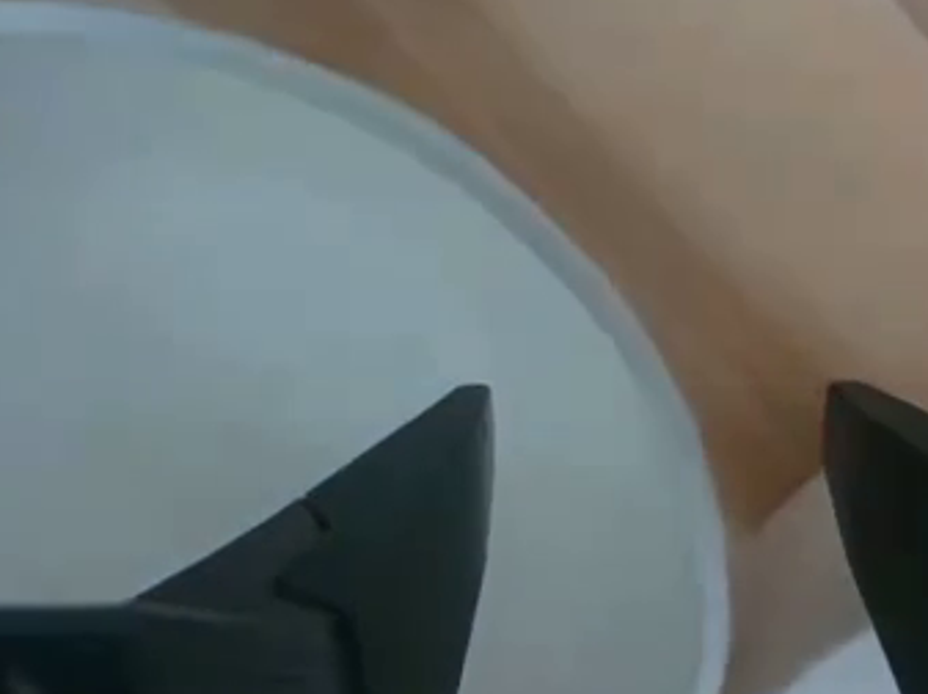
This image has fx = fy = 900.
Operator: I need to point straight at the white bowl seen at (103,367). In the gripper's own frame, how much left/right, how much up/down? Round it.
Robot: 10 cm left, then 2 cm down
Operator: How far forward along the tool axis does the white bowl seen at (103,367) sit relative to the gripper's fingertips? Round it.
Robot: 5 cm
